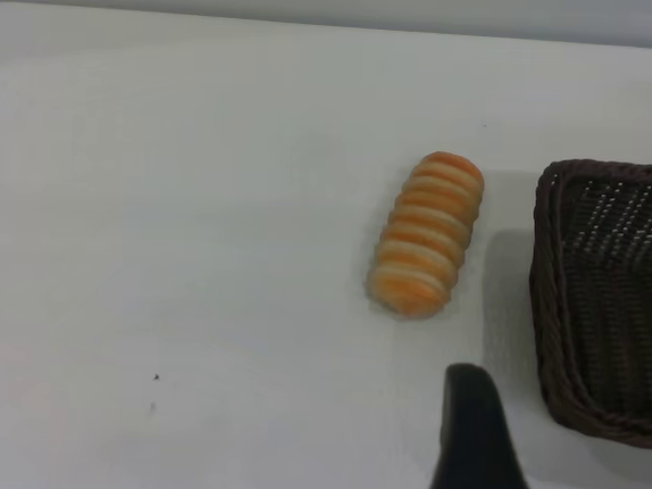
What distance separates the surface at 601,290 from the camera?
It's about 529 mm away.
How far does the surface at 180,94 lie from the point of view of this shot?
The depth is 620 mm.
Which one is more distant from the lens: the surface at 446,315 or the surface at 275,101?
I think the surface at 275,101.
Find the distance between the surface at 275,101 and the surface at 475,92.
Estimated: 187 mm.
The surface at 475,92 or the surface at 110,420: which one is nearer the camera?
Closer: the surface at 110,420
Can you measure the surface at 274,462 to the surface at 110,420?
Estimated: 110 mm.
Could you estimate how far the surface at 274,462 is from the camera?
Looks like 453 mm.
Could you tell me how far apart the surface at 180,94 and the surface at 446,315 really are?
Around 303 mm, point to point.
